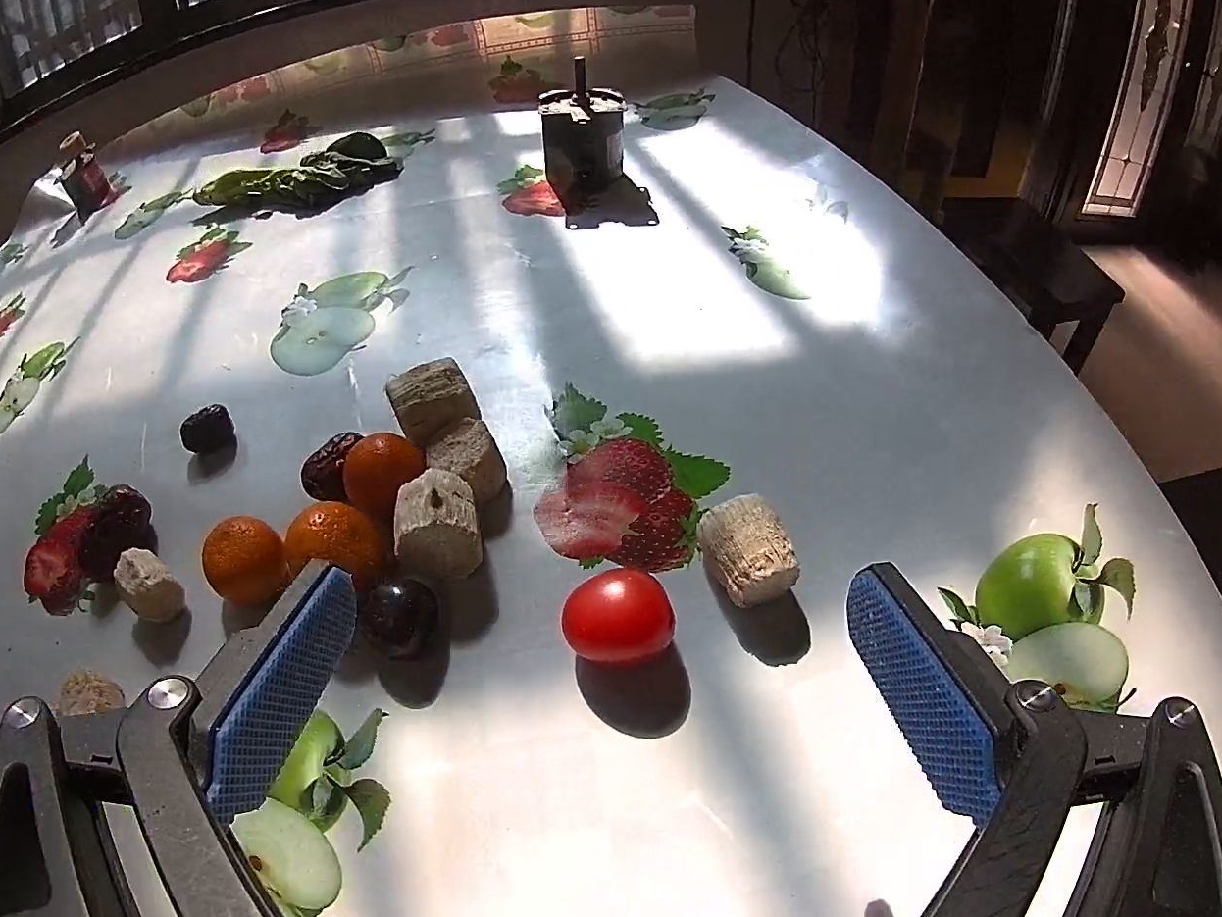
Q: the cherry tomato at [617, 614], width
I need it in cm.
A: The span of the cherry tomato at [617, 614] from edge to edge is 3.1 centimetres.
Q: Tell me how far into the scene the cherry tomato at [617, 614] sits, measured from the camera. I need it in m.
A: The z-distance from the camera to the cherry tomato at [617, 614] is 0.156 metres.
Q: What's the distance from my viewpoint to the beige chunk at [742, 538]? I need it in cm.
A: The beige chunk at [742, 538] lies at roughly 17.2 centimetres from the camera.
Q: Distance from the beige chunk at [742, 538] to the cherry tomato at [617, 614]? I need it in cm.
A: The distance separating the cherry tomato at [617, 614] and the beige chunk at [742, 538] is roughly 4.4 centimetres.
